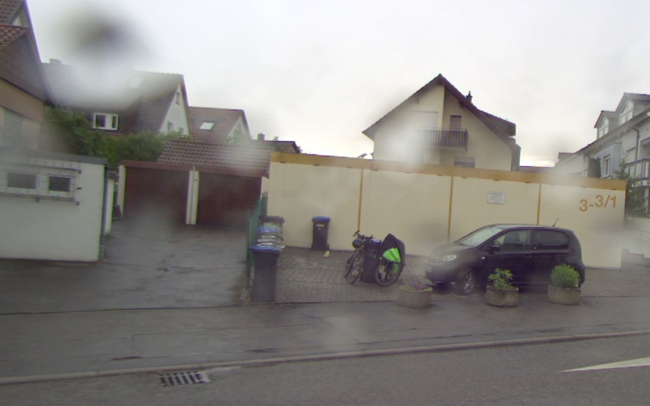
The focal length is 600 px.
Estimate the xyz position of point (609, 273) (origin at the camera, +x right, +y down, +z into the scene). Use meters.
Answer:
(8.15, 1.93, 16.13)

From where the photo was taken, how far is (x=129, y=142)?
109 feet

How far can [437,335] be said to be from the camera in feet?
27.2

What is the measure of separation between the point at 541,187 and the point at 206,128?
135ft

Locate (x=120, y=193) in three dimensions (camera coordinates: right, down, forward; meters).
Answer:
(-8.26, -0.31, 26.43)

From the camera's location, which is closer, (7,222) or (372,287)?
(372,287)

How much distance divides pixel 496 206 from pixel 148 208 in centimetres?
1459

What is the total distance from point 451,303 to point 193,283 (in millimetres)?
4972

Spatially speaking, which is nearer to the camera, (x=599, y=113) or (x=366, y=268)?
(x=366, y=268)

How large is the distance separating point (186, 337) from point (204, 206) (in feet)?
60.5

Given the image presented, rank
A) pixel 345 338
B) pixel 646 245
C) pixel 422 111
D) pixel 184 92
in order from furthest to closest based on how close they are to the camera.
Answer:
1. pixel 184 92
2. pixel 422 111
3. pixel 646 245
4. pixel 345 338

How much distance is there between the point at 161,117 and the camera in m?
43.0

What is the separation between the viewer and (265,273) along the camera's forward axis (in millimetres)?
10638

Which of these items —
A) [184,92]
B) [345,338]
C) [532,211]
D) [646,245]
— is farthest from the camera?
[184,92]

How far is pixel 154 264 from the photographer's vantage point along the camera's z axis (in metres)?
14.2

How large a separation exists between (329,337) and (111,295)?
14.4ft

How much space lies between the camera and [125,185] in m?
26.4

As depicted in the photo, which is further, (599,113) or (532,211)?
(599,113)

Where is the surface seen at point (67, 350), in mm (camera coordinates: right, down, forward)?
(-5519, 3118, 13983)

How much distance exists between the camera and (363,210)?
19.8 metres

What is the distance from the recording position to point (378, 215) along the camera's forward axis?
19763 mm

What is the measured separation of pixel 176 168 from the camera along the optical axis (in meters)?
26.4

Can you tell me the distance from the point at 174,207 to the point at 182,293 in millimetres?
15676
